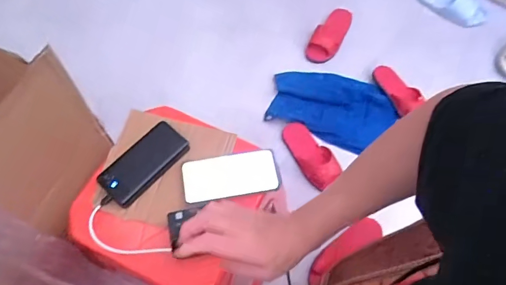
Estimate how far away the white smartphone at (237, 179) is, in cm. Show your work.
Edges: (183, 184), (277, 167)
True span parallel to the image plane ≈ 16.4 cm
Span in pixels = √((277 − 183)² + (184 − 167)²) = 96 px
Focal length ≈ 390 px
Depth = focal length × true span ÷ span in pixels = 390 × 16.4 ÷ 96 = 66.6 cm
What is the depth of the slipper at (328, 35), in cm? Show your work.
Edges: (342, 8), (314, 63)
True span parallel to the image plane ≈ 21.5 cm
Span in pixels = √((342 − 314)² + (63 − 8)²) = 62 px
Depth = focal length × true span ÷ span in pixels = 390 × 21.5 ÷ 62 = 135.2 cm
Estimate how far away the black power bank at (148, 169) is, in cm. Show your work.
Edges: (106, 197), (177, 132)
True span parallel to the image plane ≈ 16.8 cm
Span in pixels = √((177 − 106)² + (197 − 132)²) = 96 px
Depth = focal length × true span ÷ span in pixels = 390 × 16.8 ÷ 96 = 68.2 cm
